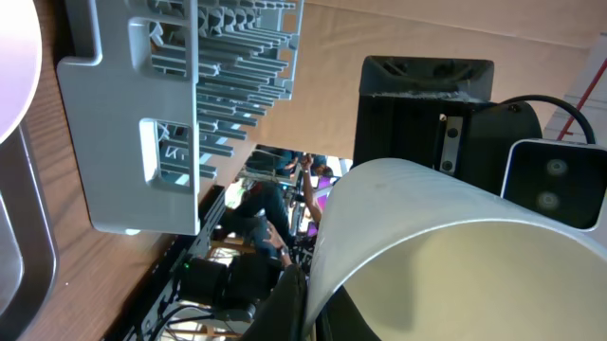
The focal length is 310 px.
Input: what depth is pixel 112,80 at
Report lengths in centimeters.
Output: 21.7 cm
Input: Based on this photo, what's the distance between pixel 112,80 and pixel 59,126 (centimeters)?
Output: 5.9 cm
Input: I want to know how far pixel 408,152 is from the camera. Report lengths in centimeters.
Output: 18.1 cm
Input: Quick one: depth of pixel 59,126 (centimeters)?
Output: 23.0 cm
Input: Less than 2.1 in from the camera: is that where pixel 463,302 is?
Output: no
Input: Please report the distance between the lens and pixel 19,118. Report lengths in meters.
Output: 0.148 m
